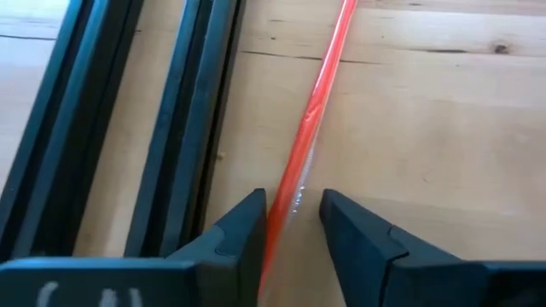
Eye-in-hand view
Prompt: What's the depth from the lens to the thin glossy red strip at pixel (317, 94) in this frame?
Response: Around 118 millimeters.

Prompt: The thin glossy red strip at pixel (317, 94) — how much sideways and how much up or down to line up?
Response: 8 millimeters right, 40 millimeters up.

